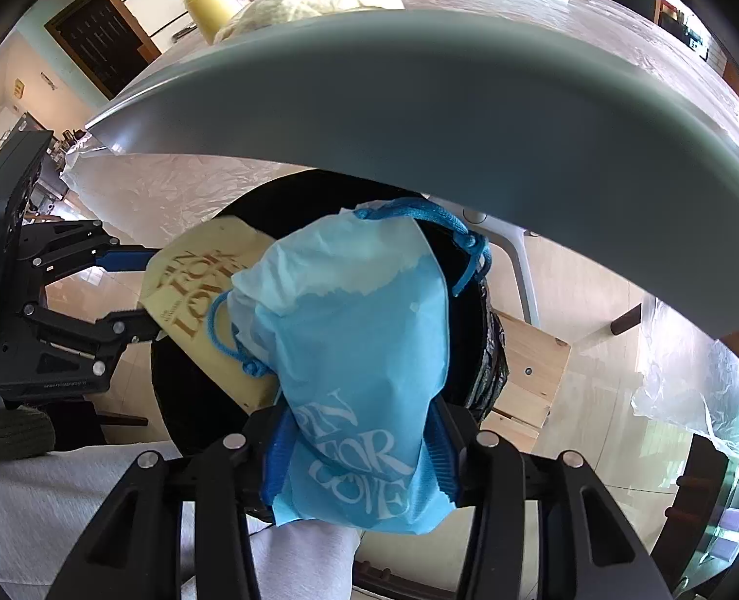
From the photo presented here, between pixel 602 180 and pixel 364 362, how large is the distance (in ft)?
0.24

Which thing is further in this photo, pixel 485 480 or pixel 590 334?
pixel 590 334

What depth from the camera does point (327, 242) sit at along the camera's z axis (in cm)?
9.8

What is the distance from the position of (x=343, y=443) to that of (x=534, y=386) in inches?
13.47

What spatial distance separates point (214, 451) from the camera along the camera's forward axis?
0.07 meters

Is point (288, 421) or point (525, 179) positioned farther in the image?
point (288, 421)

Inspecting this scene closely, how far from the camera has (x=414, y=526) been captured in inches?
3.17

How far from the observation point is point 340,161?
62 mm

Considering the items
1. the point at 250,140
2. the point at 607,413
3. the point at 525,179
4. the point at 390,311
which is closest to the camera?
the point at 525,179

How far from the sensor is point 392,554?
2.211 feet

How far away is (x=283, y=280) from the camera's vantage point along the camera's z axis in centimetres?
9.6

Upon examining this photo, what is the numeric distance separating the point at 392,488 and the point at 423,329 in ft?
0.17

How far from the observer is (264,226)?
0.696ft

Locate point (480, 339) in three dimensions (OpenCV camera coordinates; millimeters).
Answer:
(55, 19, 141)

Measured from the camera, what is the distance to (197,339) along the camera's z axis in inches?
4.99

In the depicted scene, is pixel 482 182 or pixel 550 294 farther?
pixel 550 294

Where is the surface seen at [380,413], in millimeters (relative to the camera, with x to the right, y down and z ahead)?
(3, 33, 82)

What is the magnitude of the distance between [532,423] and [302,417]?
351 mm

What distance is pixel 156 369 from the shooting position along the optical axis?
16.9 cm

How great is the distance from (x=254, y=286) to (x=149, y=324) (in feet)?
0.30

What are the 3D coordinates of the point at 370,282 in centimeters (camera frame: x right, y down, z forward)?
(0.0, -0.6, 9.2)

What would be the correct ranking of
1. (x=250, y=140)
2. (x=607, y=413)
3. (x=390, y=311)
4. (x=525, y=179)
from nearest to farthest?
(x=525, y=179) → (x=250, y=140) → (x=390, y=311) → (x=607, y=413)

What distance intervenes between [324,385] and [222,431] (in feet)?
0.53
